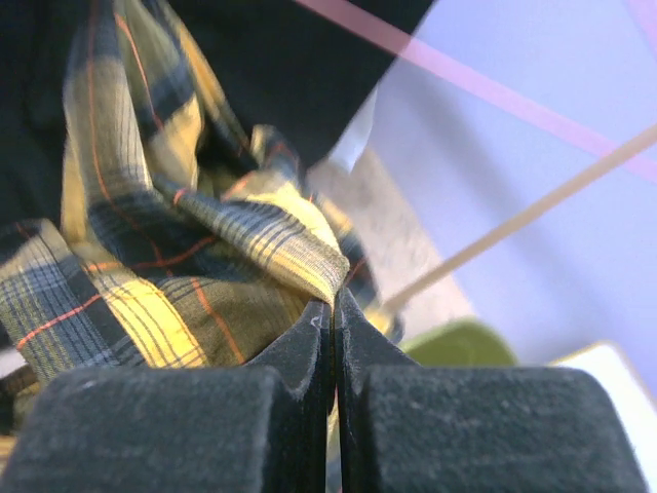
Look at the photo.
Question: camera to the spot at (52, 64) distance pls
Answer in cm.
Answer: 35.7cm.

Question: Quick one: depth of the spot at (260, 97)? Answer in cm.
Answer: 50.9cm.

Question: What's the camera depth reading for the spot at (523, 171)? Answer in cm.
Answer: 65.2cm.

